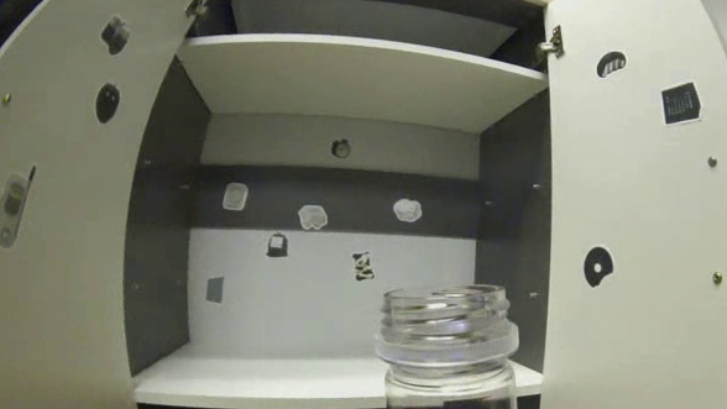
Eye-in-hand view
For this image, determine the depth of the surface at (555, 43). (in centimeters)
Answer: The distance from the camera to the surface at (555, 43) is 44.2 cm.
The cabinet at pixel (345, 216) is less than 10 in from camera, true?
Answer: Nope
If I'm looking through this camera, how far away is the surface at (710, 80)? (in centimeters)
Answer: The depth of the surface at (710, 80) is 20.4 cm.
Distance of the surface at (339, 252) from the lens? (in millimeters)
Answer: The range from the camera to the surface at (339, 252) is 631 mm.
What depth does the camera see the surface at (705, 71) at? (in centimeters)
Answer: From the lens, the surface at (705, 71) is about 20.9 cm away.
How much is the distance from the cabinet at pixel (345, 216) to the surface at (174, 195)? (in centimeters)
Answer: The surface at (174, 195) lies at a distance from the cabinet at pixel (345, 216) of about 27.4 cm.
